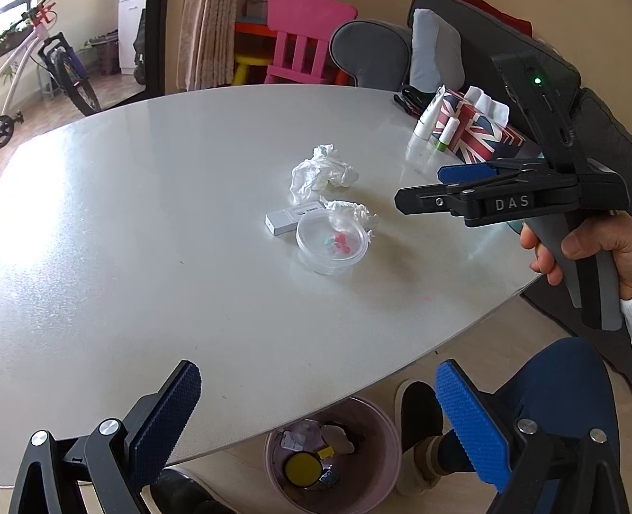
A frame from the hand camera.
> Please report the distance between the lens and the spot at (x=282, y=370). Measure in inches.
7.4 inches
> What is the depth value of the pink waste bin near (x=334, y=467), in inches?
19.0 inches
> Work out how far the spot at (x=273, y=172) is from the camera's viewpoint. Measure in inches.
12.6 inches
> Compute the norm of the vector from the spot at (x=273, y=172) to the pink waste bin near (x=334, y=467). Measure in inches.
21.8 inches
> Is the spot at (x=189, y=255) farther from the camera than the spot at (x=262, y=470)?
nope
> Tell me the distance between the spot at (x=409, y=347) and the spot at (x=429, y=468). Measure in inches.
16.5 inches
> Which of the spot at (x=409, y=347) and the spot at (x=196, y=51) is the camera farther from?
the spot at (x=196, y=51)
